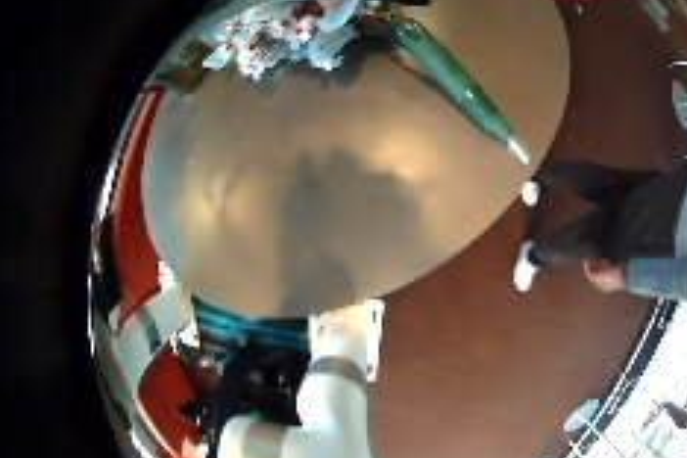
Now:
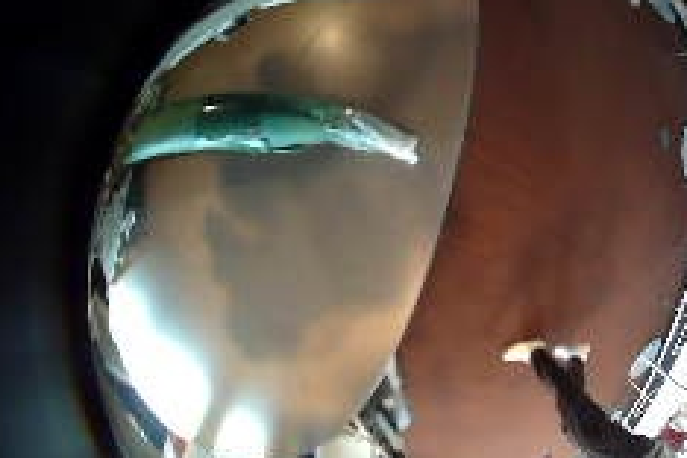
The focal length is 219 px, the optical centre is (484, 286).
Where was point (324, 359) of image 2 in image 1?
[440, 223]
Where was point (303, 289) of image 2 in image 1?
[459, 184]
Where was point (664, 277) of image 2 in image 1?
[614, 342]
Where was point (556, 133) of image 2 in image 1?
[557, 195]
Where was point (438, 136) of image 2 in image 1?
[533, 160]
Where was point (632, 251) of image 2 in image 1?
[590, 308]
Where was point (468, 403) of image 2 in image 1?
[411, 405]
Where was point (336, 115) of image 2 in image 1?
[512, 134]
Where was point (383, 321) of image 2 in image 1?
[481, 218]
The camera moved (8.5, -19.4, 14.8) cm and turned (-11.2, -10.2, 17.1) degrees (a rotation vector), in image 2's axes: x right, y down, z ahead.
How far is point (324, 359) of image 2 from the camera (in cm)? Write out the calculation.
Match in image 1: (440, 223)
Lens distortion: too large to triangulate
Depth by eye ~ 14.7 cm
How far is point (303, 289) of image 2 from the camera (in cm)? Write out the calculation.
Match in image 1: (459, 184)
Lens distortion: too large to triangulate
Depth by eye ~ 12.2 cm
